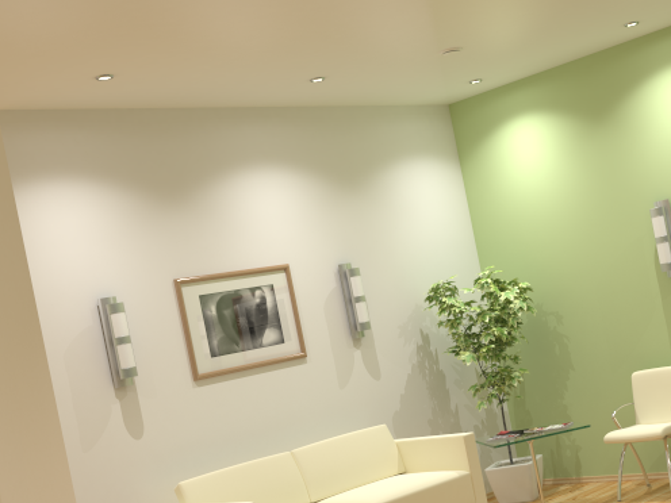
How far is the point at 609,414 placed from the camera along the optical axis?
9.41m

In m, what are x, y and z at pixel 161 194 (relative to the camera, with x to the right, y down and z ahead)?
(-1.16, -0.38, 8.30)

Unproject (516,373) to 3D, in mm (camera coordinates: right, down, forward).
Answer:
(1427, 967, 9382)

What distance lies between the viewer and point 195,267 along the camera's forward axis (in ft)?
27.5

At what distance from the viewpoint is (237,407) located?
8380 millimetres

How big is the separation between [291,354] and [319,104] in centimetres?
197

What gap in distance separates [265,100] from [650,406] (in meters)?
3.64

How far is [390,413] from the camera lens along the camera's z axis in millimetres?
9304

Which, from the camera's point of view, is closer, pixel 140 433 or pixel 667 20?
pixel 140 433

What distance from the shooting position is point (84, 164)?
7956mm

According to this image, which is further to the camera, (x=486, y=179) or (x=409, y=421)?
(x=486, y=179)

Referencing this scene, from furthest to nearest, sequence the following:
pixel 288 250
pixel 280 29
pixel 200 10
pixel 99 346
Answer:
pixel 288 250, pixel 99 346, pixel 280 29, pixel 200 10

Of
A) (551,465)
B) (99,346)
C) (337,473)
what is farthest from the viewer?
(551,465)

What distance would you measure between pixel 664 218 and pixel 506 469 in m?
2.33

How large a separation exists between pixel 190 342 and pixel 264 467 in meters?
0.98

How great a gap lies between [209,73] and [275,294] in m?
1.83

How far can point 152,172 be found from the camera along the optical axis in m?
8.29

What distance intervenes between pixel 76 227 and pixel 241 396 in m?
1.63

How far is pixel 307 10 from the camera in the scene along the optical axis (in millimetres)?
6580

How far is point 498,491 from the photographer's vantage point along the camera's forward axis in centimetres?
938

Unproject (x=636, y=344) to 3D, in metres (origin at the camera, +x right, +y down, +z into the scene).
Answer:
(2.34, 0.72, 9.16)

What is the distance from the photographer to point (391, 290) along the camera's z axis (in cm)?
955

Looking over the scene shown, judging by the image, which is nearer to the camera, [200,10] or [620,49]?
[200,10]
